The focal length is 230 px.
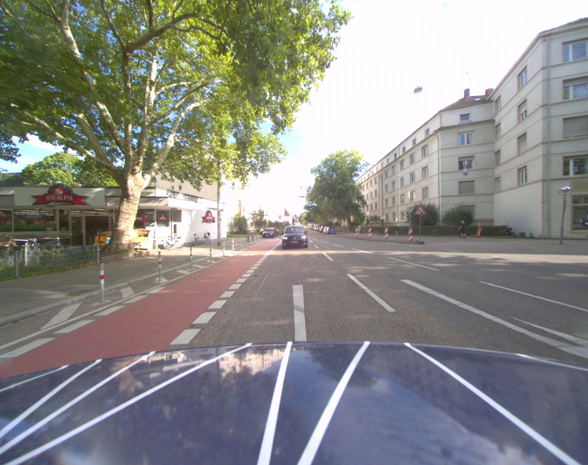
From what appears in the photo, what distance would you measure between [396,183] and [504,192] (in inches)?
756

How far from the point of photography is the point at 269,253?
14904mm

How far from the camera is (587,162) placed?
59.1 feet

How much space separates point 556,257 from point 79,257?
2047 cm

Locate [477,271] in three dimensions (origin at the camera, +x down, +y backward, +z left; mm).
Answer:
(1294, -7776, -6138)

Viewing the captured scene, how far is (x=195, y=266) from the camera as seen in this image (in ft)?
35.5

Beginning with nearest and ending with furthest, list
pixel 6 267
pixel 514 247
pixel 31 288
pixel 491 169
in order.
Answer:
pixel 31 288 < pixel 6 267 < pixel 514 247 < pixel 491 169

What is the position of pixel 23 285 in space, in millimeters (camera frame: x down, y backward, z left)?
(1633, -6926, 8327)

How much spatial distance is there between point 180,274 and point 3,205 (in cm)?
1217

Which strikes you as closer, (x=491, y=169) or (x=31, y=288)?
(x=31, y=288)

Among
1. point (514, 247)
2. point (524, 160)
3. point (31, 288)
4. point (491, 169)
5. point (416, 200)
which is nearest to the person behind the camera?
point (31, 288)

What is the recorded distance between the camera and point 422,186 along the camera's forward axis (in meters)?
33.9

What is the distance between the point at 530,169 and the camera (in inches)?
805

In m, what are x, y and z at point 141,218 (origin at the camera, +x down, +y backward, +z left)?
(-0.93, -15.24, 10.34)

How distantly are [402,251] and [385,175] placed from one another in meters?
39.7

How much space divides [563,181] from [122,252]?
102 feet

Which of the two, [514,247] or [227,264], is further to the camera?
[514,247]

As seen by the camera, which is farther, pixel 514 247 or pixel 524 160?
pixel 524 160

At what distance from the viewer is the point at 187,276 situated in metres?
8.47

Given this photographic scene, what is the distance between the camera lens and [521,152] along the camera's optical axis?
22.1 metres

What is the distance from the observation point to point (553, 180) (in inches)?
733

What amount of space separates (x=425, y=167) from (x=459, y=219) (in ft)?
41.2

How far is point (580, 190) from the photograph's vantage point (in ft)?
59.3
